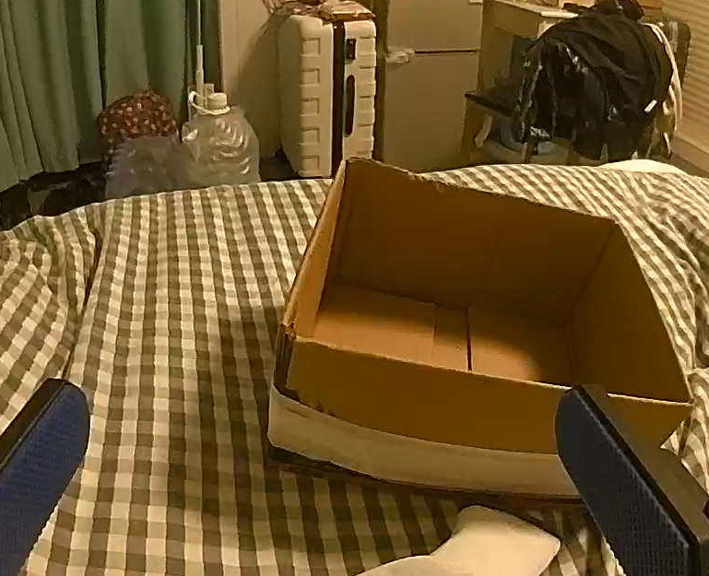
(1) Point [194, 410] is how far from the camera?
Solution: 34.7 centimeters from the camera.
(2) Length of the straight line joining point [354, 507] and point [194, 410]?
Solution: Just about 11.8 centimeters.
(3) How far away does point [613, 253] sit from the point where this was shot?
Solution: Close to 39.9 centimeters.
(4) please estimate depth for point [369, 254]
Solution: Approximately 43.4 centimeters.
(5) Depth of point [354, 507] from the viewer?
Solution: About 31.3 centimeters.
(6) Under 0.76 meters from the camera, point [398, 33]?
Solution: nope
